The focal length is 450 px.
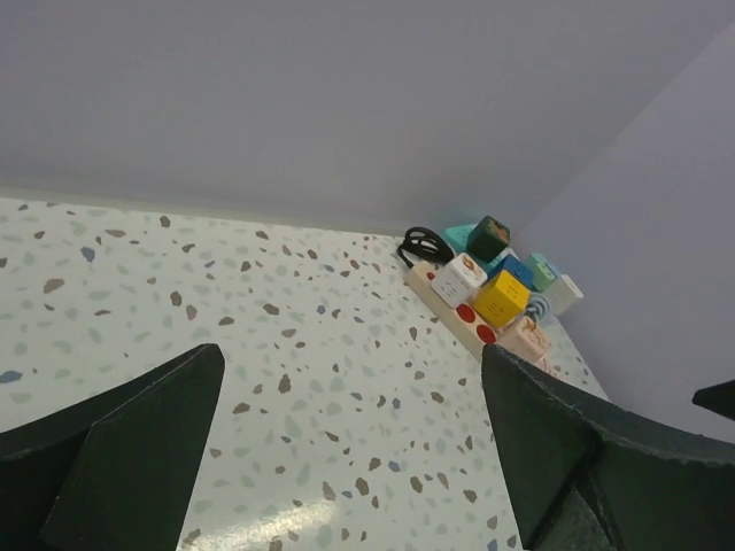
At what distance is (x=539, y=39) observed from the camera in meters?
0.60

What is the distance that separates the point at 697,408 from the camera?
737 millimetres

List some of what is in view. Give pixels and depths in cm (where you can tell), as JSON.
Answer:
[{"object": "yellow cube", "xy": [502, 296], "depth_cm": 69.7}, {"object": "black cord", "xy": [425, 243]}, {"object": "white cube", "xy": [462, 277], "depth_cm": 67.2}]

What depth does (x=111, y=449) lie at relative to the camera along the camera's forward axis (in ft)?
0.28

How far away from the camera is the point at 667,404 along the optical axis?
0.77 meters

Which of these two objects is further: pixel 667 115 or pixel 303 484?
pixel 667 115

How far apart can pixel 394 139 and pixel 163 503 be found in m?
0.60

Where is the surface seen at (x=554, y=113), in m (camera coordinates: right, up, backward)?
(0.297, 0.275, -0.736)

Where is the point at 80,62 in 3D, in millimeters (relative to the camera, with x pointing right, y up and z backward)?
(-277, 204, -417)

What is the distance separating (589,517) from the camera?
0.248 feet

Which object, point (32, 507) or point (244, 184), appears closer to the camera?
point (32, 507)

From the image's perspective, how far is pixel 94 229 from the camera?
506 mm

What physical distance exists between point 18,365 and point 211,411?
36.0 cm

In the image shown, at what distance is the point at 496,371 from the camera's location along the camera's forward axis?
0.425 feet

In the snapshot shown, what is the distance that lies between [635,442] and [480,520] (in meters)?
0.53

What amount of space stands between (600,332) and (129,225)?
82.6 centimetres

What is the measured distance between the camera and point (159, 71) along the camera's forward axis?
0.45m

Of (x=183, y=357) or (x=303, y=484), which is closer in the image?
(x=183, y=357)
